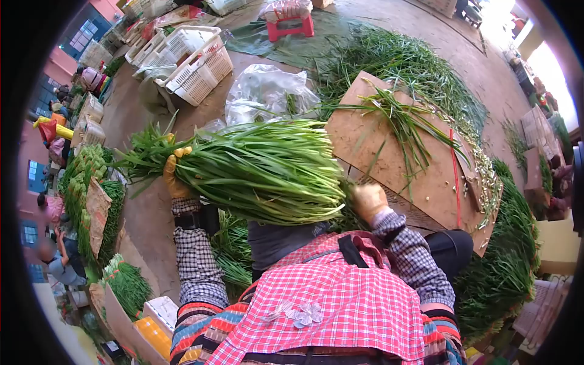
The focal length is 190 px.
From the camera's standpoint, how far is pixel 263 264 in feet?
1.426

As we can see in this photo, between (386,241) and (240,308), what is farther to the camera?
(386,241)

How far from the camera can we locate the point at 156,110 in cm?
96.1

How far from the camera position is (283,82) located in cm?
90.1

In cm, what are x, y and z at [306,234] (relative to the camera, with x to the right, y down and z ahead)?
(1.3, 11.3, 46.4)

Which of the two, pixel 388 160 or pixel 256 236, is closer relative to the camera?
pixel 256 236

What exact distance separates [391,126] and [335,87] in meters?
0.612

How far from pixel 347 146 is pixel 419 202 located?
27.3 centimetres

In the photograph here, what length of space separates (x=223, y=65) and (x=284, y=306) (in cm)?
132.4

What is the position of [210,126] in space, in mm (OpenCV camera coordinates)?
(-514, -362, 927)

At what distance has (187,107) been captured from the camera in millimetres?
1036

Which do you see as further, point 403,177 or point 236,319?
point 403,177

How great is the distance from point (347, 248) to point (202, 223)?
0.317m

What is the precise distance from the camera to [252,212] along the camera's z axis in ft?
1.187

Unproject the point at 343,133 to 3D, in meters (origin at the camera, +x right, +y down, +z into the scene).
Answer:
(0.121, -0.164, 0.512)

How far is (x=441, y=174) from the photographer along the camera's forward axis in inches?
18.85

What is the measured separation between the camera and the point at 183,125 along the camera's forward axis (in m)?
1.037

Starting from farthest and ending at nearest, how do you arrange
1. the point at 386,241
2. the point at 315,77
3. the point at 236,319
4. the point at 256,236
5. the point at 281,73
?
1. the point at 315,77
2. the point at 281,73
3. the point at 256,236
4. the point at 386,241
5. the point at 236,319

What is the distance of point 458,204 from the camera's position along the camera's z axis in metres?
0.459

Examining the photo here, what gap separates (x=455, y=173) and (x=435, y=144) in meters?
0.128

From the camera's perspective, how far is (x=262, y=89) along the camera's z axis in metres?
1.012

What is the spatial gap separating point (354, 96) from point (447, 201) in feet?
1.488

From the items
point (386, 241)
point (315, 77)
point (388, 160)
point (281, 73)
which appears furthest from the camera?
point (315, 77)
